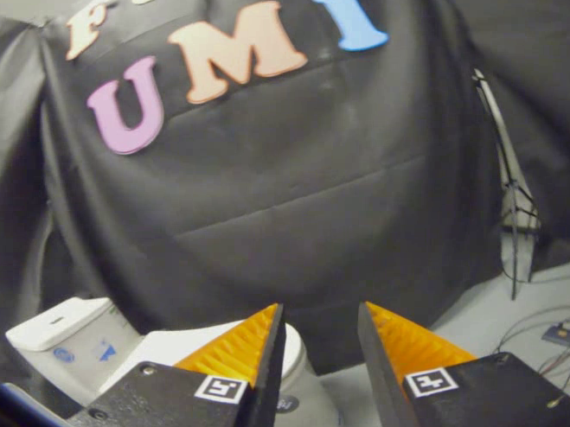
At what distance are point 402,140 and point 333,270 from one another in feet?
1.458

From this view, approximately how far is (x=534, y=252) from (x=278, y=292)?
927 millimetres

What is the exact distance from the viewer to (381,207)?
2.311 feet

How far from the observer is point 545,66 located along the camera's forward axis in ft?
1.361

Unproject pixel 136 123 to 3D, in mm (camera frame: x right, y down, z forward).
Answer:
(-469, -295, 723)

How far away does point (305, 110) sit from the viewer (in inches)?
26.93

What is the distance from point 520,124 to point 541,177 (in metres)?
0.229

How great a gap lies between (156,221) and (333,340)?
26.17 inches

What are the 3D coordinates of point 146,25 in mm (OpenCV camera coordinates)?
(-534, -719, 663)

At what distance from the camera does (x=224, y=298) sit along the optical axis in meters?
0.773

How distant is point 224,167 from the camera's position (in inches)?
28.30

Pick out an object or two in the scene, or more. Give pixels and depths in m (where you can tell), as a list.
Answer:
- white toilet (304, 410)
- floor (490, 319): 0.598 m
- thin stand (515, 211): 0.775 m

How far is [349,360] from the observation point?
2.461 feet

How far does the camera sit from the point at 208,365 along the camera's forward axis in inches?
3.48

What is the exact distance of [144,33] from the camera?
668 mm

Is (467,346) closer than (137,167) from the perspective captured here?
Yes
